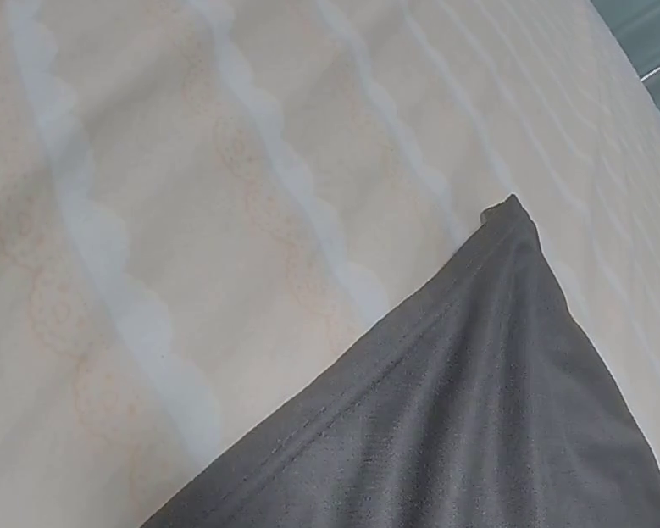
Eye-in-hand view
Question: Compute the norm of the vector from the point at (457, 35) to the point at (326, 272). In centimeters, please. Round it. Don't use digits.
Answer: Twenty-seven centimetres

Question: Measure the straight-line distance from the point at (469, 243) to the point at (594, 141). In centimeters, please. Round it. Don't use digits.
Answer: Thirty-two centimetres

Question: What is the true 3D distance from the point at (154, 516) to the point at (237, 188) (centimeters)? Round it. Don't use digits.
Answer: Eleven centimetres

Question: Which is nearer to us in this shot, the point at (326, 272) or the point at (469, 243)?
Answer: The point at (326, 272)

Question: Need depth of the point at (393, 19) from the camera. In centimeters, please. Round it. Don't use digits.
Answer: Twenty-nine centimetres

